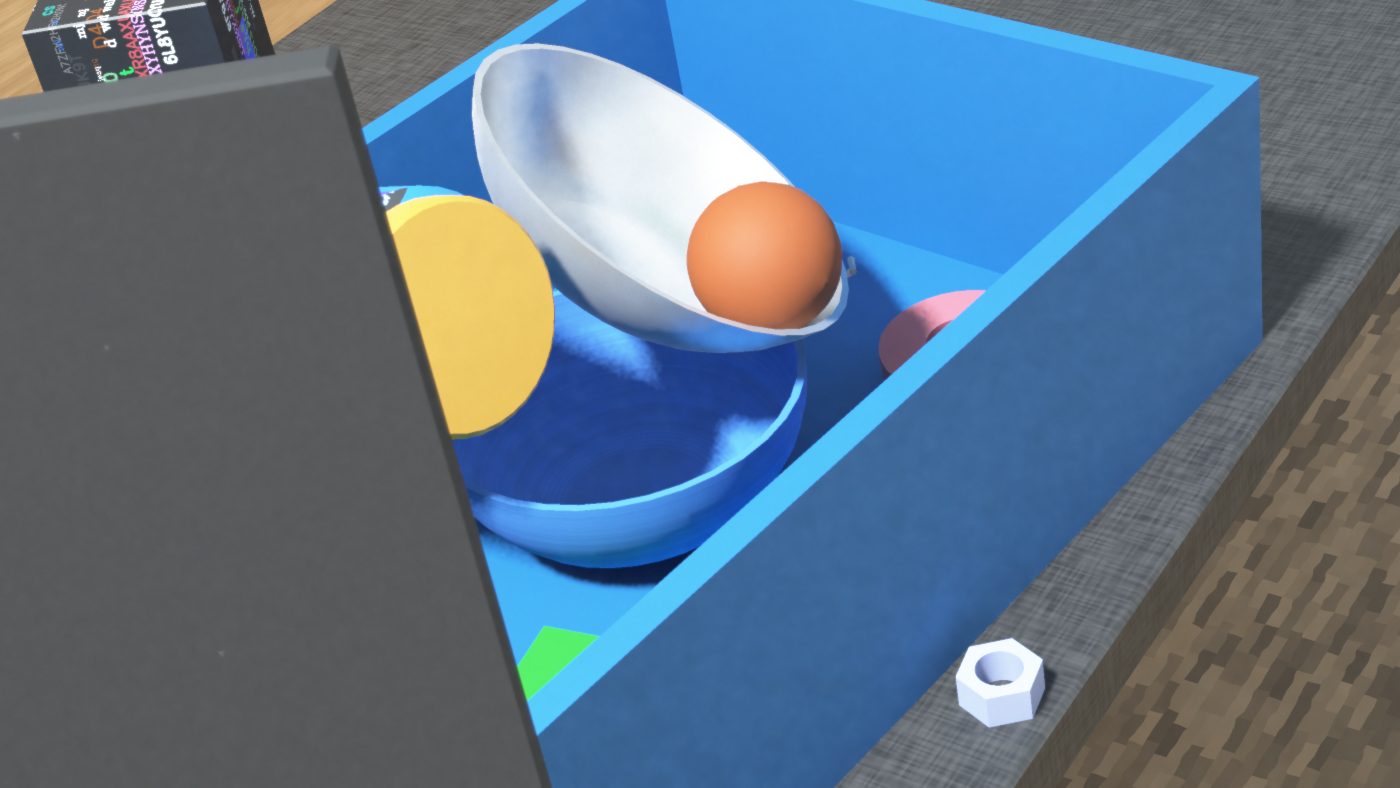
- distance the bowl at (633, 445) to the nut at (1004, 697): 21.2cm
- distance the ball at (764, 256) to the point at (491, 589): 42.0cm
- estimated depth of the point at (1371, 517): 171.4cm
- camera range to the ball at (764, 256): 78.0cm
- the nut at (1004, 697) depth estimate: 73.2cm
